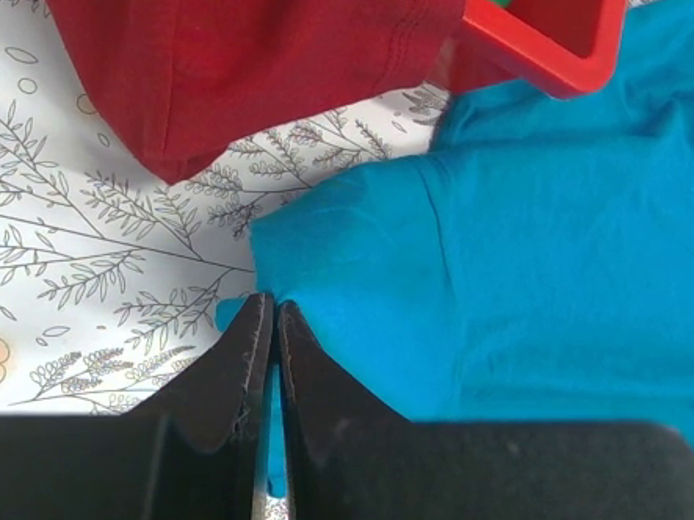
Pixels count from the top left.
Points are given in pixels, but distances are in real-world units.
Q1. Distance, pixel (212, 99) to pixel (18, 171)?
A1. About 8.7 centimetres, straight-line.

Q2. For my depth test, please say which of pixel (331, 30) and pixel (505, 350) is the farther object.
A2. pixel (505, 350)

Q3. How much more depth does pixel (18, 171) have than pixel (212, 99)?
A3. Depth difference is 3.2 centimetres.

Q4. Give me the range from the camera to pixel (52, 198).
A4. Roughly 21.6 centimetres from the viewpoint.

